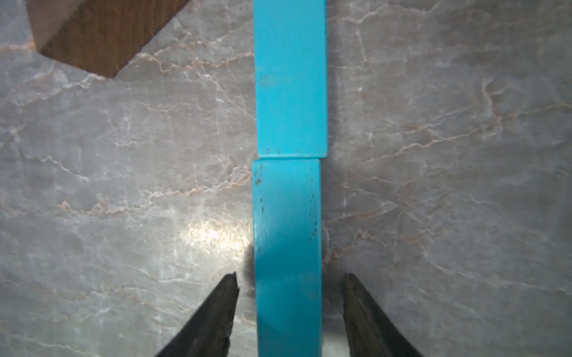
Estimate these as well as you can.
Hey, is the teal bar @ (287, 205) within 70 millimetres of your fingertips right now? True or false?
True.
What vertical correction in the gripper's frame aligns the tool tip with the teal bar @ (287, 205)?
41 millimetres up.
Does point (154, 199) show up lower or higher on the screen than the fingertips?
Higher.
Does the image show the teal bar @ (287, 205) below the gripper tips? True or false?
False.
